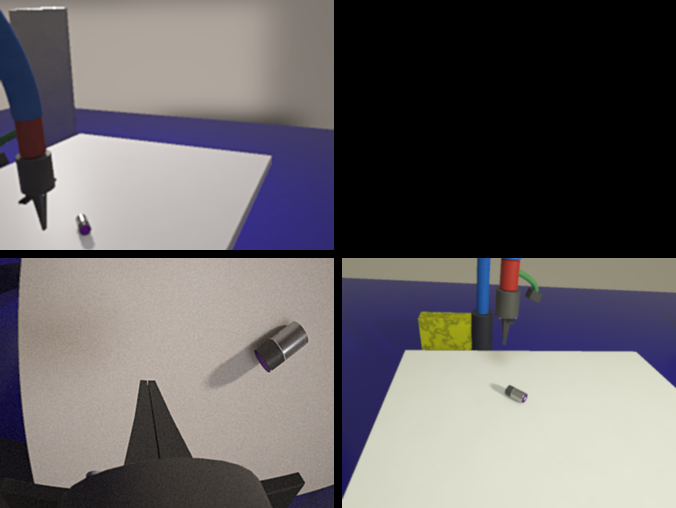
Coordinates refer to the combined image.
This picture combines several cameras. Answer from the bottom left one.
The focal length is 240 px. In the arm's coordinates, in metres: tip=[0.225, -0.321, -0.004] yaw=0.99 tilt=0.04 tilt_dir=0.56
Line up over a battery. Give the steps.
Battery: at (281, 346)
Going straight down, the gripper lands at: (139, 337)
Gap right in the image: about 0.126 m
Gap up in the image: about 0.004 m
Image right, in the arm's axes = (cos(yaw), sin(yaw)) = (cos(0.99), sin(0.99)) = (0.549, 0.836)
Image up, in the arm's axes = (-sin(yaw), cos(yaw)) = (-0.836, 0.549)
Move = gap right * image right + gap up * image up = 0.126 * (0.549, 0.836) + 0.004 * (-0.836, 0.549) = (0.066, 0.108) m
Goal = tip + move = (0.225, -0.321) + (0.066, 0.108) = (0.291, -0.213) m
Length of the move = sqrt(0.066^2 + 0.108^2) = 0.127 m
Lined up before moving (within 0.02 m)? 0.127 >= 0.02, so no
